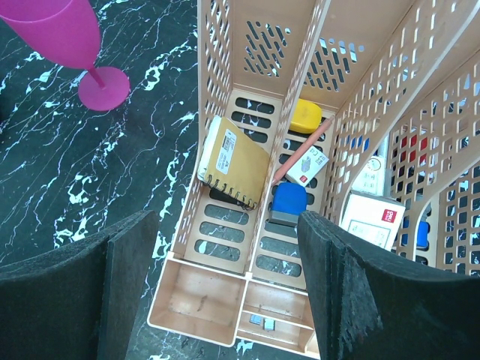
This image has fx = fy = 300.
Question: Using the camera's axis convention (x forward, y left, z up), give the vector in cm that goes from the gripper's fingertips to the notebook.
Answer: [19.8, -0.1, 4.2]

